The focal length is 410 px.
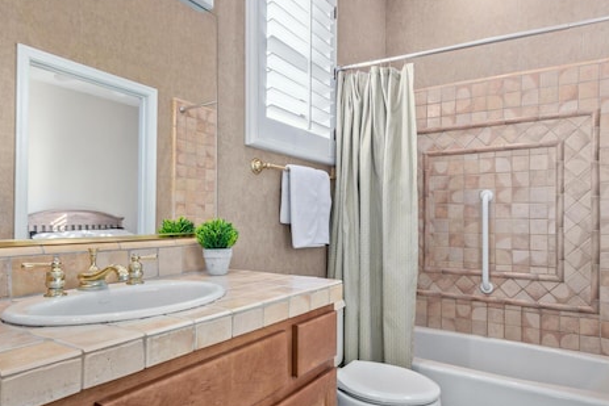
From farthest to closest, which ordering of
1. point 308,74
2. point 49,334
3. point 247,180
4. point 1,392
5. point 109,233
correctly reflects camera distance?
point 308,74
point 247,180
point 109,233
point 49,334
point 1,392

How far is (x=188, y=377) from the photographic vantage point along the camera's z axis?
2.55 ft

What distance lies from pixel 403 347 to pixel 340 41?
180cm

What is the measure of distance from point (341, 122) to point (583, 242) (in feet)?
5.07

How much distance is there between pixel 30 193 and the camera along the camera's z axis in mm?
1122

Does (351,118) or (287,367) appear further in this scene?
(351,118)

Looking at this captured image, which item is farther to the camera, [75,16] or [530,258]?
[530,258]

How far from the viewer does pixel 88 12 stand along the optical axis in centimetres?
126

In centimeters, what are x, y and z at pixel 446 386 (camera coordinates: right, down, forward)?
(72, 93, 199)

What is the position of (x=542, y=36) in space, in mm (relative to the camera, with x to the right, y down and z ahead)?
(1456, -1018, 2461)

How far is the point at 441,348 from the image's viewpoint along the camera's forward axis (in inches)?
102

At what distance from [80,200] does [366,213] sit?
1.38 metres

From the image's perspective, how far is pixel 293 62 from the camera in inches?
80.2

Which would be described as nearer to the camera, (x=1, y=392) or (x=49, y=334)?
(x=1, y=392)

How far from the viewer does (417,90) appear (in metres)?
2.87

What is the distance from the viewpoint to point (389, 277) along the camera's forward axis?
212 centimetres

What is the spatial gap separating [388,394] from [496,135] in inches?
69.1

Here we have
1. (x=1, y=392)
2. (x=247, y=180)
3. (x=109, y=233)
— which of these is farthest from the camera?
(x=247, y=180)

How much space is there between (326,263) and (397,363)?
666mm

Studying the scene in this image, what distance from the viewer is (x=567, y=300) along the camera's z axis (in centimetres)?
229

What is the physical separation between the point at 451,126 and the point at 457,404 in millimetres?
1687

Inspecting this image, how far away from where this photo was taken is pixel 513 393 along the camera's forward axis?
1.82 meters

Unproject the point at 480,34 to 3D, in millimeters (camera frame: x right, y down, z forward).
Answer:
(1176, -1117, 2705)
